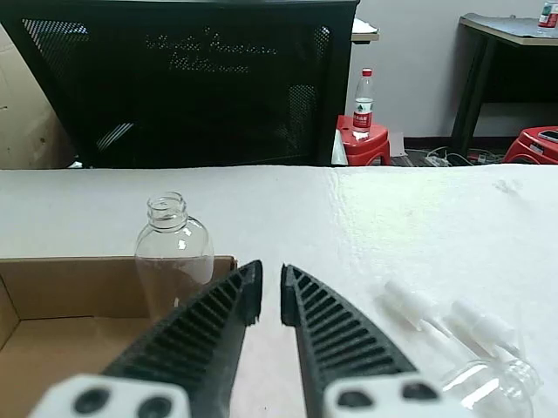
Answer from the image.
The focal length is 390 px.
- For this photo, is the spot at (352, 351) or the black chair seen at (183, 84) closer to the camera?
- the spot at (352, 351)
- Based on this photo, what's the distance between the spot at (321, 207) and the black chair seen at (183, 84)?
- 0.334m
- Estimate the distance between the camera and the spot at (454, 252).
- 0.407m
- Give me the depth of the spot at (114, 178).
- 0.549m
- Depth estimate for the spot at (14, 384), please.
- 0.275m
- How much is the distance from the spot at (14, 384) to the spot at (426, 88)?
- 1.958m
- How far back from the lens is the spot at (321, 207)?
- 0.479m
